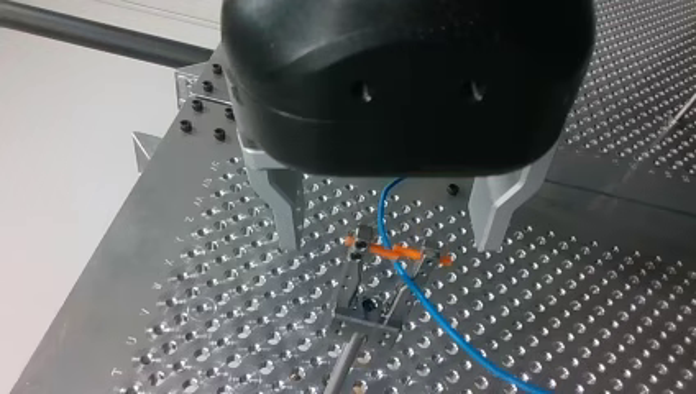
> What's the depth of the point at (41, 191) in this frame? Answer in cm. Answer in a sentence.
The point at (41, 191) lies at roughly 126.5 cm from the camera.
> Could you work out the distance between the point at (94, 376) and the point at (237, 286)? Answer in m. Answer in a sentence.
The point at (237, 286) lies at a distance from the point at (94, 376) of about 0.099 m.
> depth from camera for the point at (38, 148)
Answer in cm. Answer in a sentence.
From the viewpoint of this photo, the point at (38, 148) is 134.9 cm away.
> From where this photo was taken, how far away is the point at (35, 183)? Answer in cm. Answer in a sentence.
Seen from the camera, the point at (35, 183) lies at a depth of 127.8 cm.
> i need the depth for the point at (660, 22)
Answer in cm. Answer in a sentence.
The camera is separated from the point at (660, 22) by 79.6 cm.
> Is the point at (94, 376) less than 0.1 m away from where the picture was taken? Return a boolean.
False
